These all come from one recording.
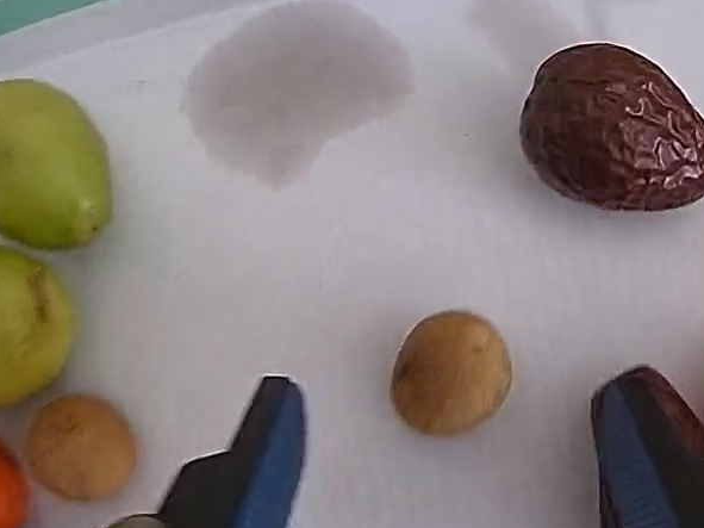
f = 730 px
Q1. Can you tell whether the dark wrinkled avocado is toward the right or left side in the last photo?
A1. right

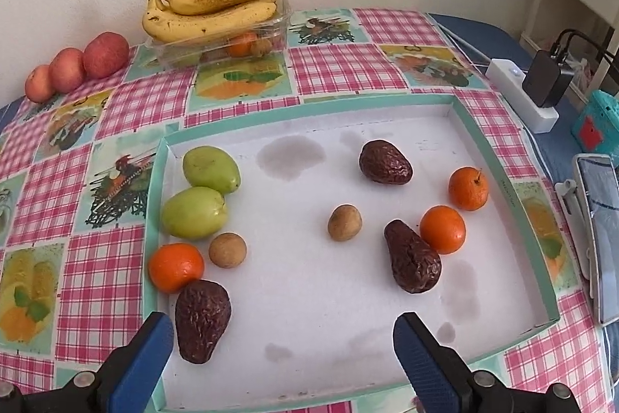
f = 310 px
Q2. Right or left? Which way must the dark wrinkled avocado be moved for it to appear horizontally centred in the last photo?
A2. left

